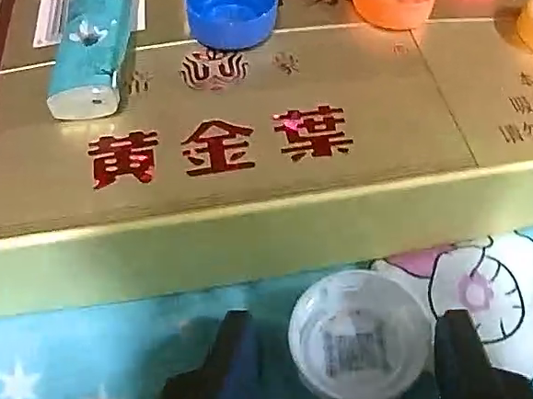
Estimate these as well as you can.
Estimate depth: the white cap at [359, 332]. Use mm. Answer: 126 mm.
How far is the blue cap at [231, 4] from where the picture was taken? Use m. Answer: 0.182 m.
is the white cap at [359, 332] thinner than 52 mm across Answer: Yes.
